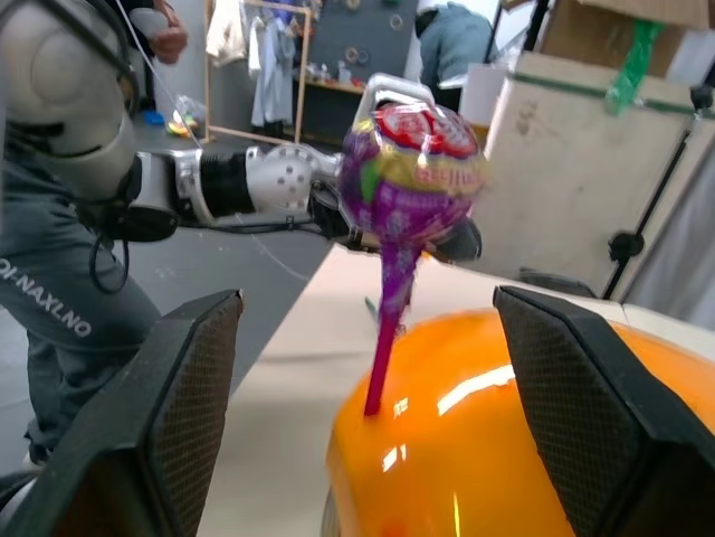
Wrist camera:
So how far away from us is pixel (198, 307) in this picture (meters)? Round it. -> 0.09 m.
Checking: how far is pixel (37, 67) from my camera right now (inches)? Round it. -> 9 in.
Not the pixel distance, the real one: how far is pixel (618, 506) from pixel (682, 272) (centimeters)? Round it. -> 141 cm.
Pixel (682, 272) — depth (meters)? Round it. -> 1.18 m.
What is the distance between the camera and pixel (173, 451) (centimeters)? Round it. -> 6 cm.
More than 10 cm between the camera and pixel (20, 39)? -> Yep.
